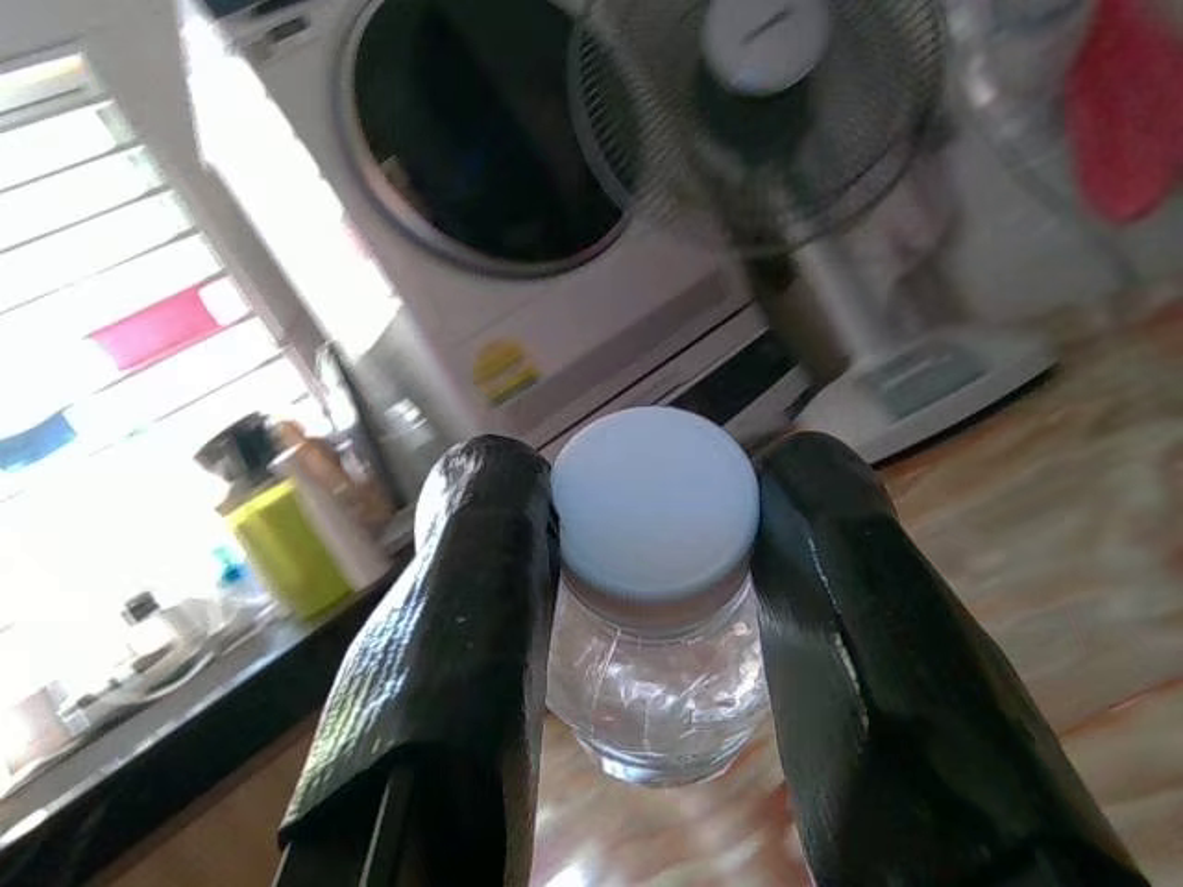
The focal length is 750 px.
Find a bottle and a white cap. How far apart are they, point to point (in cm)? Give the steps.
Bottle: at (655, 675), depth ≈ 11.3 cm
White cap: at (655, 488), depth ≈ 9.8 cm
Offset across the image ≈ 2.9 cm
Depth offset = 11.3 - 9.8 = 1.5 cm
Total distance = √(offset across the image² + depth offset²) = √(2.9² + 1.5²) = 3.3 cm
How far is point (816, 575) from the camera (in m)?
0.073
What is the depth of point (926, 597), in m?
0.067
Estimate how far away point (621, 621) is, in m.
0.096
